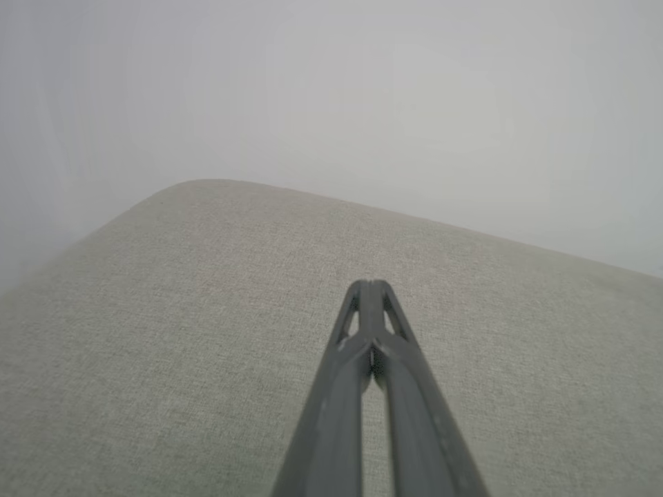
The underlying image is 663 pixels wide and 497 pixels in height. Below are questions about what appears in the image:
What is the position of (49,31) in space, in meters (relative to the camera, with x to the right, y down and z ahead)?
(-0.438, -0.337, 0.531)

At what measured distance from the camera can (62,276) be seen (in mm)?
286

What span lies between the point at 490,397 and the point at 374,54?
0.484 m

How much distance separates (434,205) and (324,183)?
0.210m

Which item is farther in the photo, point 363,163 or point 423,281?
point 363,163

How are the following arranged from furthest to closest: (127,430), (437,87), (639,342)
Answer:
(437,87) > (639,342) > (127,430)

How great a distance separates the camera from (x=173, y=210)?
38.2cm

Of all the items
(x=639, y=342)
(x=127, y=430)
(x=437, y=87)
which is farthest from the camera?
(x=437, y=87)

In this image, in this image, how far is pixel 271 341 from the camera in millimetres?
244

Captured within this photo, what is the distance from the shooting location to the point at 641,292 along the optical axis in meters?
0.341

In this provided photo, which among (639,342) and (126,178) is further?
(126,178)

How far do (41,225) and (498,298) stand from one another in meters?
0.801

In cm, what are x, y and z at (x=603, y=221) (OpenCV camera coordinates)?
(51.9, -5.1, 58.6)

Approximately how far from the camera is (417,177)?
0.591 metres

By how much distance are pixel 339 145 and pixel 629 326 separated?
0.472 meters

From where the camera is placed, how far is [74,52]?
54.4cm

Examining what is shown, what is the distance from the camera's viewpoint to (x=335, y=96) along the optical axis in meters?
0.537

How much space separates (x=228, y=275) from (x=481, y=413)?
220 millimetres

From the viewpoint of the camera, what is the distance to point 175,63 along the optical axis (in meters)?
0.535

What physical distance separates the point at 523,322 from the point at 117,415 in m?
0.297

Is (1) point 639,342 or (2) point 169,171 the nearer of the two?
(1) point 639,342

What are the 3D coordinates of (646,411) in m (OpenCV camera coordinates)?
(0.226, 0.120, 0.216)

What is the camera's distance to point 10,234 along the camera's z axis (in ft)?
2.075
